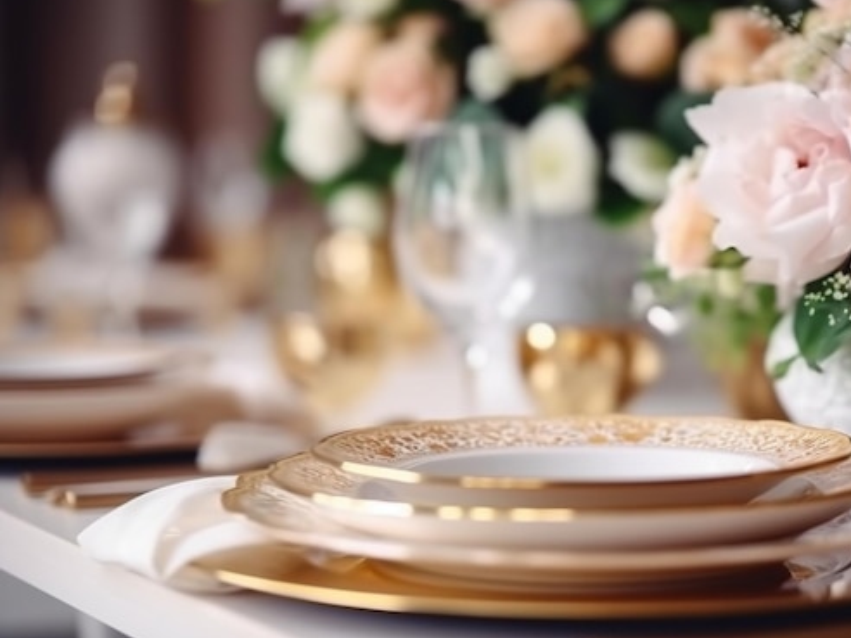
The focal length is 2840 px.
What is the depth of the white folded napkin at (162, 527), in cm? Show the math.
Opposite edges: (77, 535), (269, 535)
Physical size ≈ 8.0 cm
Size in pixels = 269 − 77 = 192 px
Depth = focal length × physical size ÷ size in pixels = 2840 × 8.0 ÷ 192 = 118.3 cm
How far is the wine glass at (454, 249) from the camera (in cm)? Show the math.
Opposite edges: (470, 122), (472, 412)
Physical size ≈ 18.4 cm
Size in pixels = √((472 − 470)² + (412 − 122)²) = 290 px
Depth = focal length × physical size ÷ size in pixels = 2840 × 18.4 ÷ 290 = 180.2 cm
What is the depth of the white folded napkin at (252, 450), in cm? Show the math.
Opposite edges: (199, 446), (306, 446)
Physical size ≈ 5.7 cm
Size in pixels = 306 − 199 = 107 px
Depth = focal length × physical size ÷ size in pixels = 2840 × 5.7 ÷ 107 = 151.3 cm
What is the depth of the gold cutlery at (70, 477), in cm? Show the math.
Opposite edges: (21, 483), (198, 474)
Physical size ≈ 9.1 cm
Size in pixels = √((198 − 21)² + (483 − 474)²) = 177 px
Depth = focal length × physical size ÷ size in pixels = 2840 × 9.1 ÷ 177 = 146.0 cm
